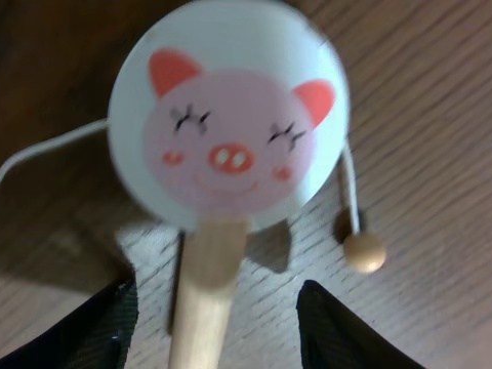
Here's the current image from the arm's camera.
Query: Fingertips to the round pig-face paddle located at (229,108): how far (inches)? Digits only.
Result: 2.3
